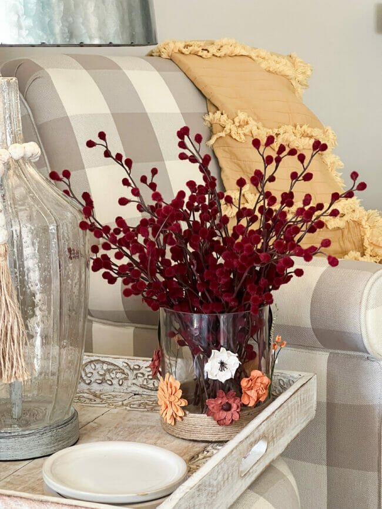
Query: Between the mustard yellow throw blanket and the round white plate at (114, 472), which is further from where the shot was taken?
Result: The mustard yellow throw blanket.
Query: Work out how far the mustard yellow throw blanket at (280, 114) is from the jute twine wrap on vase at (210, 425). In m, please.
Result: 1.15 meters.
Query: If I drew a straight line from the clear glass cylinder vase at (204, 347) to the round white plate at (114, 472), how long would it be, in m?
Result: 0.21 meters.
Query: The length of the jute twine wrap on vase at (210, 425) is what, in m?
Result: 0.15 meters.
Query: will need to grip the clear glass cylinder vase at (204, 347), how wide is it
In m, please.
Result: 0.15 meters.
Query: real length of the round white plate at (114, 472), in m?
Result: 0.18 meters.
